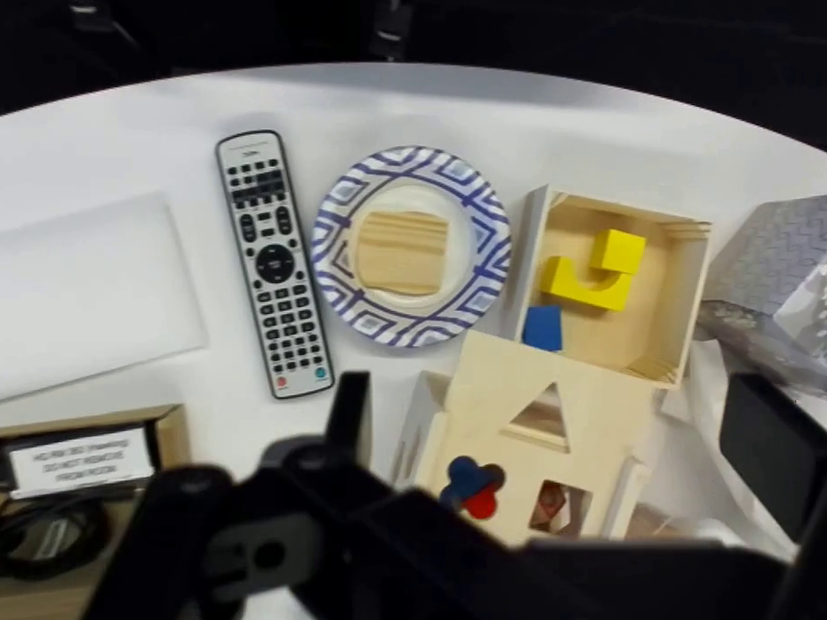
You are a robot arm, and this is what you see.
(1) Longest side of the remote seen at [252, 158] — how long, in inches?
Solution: 8.1 inches.
